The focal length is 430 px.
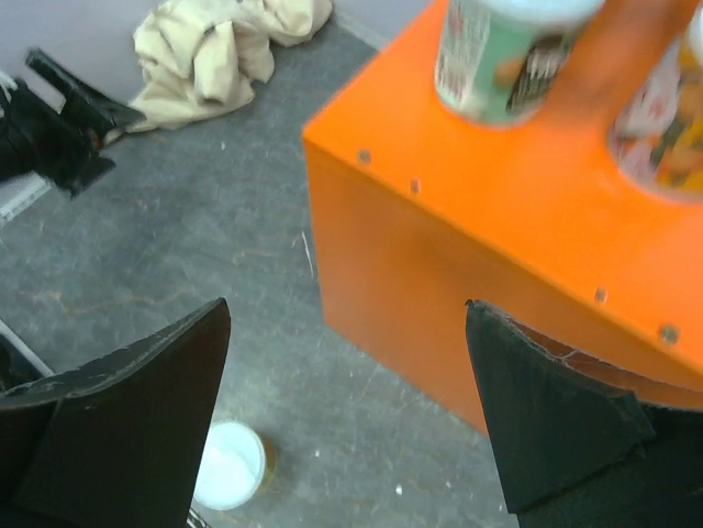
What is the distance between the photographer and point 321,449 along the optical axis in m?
0.486

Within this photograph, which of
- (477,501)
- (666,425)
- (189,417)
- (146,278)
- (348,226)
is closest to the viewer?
(666,425)

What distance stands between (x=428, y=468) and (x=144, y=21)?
0.784 m

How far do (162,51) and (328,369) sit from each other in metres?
0.525

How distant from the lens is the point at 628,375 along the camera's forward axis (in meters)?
0.086

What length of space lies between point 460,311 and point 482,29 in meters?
0.163

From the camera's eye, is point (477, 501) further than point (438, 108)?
Yes

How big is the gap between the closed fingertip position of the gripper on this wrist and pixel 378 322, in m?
0.261

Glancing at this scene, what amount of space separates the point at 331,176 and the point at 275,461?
36.1 cm

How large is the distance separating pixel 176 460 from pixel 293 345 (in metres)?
0.435

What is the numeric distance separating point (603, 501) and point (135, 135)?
0.753 metres

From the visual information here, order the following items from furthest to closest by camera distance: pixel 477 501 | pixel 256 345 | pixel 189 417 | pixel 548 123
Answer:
1. pixel 256 345
2. pixel 477 501
3. pixel 548 123
4. pixel 189 417

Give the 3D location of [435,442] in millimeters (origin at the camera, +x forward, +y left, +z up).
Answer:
(490, -97, -203)

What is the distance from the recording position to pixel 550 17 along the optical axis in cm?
17.5

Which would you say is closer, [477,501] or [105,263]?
[477,501]

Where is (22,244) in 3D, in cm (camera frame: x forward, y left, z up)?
(58.8, 45.6, 2.8)

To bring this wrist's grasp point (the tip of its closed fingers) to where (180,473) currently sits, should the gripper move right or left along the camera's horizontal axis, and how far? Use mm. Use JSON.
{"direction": "left", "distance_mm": 41}

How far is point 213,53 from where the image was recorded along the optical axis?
1.976 ft

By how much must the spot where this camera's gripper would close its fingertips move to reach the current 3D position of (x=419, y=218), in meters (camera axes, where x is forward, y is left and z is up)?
(0.076, -0.037, 0.041)

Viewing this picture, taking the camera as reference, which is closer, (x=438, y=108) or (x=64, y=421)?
(x=64, y=421)

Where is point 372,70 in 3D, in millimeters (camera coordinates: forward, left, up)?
(251, -13, 114)

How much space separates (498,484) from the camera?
47.3 cm

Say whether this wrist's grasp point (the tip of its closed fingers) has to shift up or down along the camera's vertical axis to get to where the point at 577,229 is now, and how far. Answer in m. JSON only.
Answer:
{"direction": "up", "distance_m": 0.034}

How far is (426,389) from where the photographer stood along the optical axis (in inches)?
19.56

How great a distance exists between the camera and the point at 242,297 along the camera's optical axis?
0.561m

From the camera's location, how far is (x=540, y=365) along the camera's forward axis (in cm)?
9.2

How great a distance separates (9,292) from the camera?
1.831 ft
